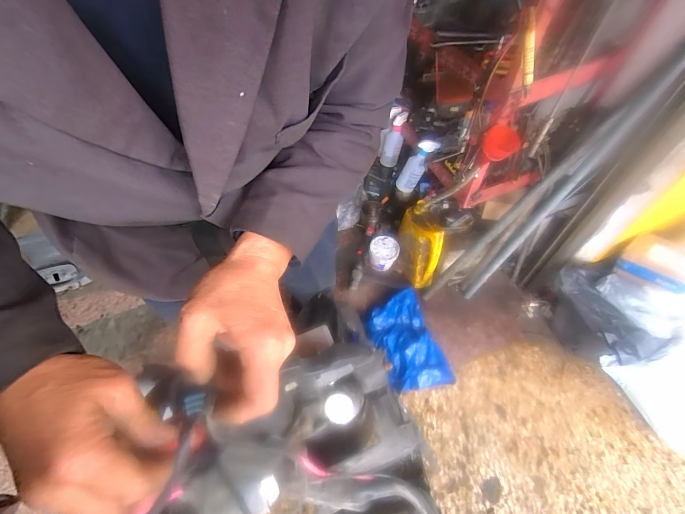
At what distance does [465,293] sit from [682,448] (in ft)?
2.641

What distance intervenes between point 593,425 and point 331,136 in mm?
1255

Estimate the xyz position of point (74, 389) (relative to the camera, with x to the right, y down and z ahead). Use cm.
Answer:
(-16.9, 8.3, 19.9)

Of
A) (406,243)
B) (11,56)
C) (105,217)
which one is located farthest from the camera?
(406,243)

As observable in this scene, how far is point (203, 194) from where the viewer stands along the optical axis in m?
0.217

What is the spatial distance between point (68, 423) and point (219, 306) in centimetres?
10.6

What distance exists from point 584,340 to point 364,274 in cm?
78.9

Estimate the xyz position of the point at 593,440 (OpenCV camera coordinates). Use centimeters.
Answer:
(78.6, 57.3, 98.8)

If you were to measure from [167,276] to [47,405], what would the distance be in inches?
12.38

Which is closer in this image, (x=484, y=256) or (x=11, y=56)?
(x=11, y=56)

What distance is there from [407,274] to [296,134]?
3.736 ft

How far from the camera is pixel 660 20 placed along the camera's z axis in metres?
0.725

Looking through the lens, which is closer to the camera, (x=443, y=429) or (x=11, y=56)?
(x=11, y=56)

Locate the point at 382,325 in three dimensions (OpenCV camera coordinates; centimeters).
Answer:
(15.1, 25.4, 117.6)

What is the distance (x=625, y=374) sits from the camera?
118.9 cm

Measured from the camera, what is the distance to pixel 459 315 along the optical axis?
124.4 cm

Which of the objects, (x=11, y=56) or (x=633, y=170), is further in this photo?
(x=633, y=170)

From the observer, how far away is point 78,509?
19.2cm

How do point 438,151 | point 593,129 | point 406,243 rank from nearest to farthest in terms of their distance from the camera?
point 593,129 < point 438,151 < point 406,243

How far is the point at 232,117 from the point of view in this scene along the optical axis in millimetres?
184

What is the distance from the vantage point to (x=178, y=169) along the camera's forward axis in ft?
0.730

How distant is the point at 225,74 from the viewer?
170mm

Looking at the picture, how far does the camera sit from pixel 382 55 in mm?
256
